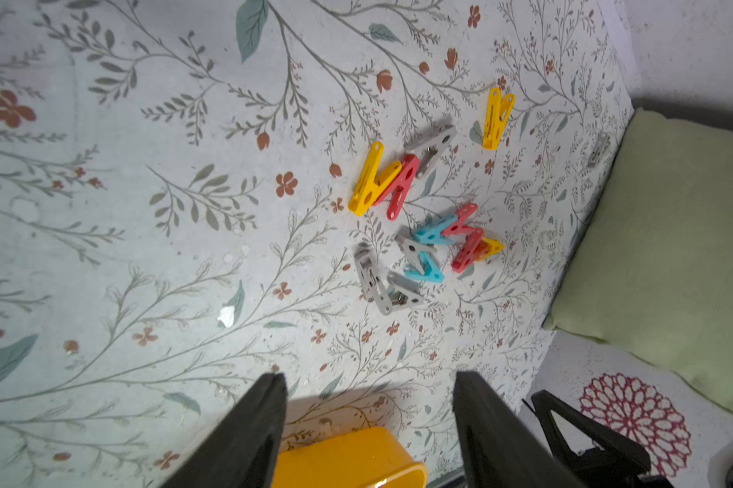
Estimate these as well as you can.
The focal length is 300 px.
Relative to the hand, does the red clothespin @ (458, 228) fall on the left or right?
right
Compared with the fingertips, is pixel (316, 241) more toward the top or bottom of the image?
top
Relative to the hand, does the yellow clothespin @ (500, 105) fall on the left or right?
right
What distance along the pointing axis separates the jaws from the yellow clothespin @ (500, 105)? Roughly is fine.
27 cm
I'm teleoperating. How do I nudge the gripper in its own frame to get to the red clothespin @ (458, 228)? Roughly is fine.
right by 9 cm, down by 6 cm, forward by 22 cm
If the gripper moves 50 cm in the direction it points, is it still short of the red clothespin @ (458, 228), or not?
no
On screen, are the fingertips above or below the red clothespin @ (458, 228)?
below
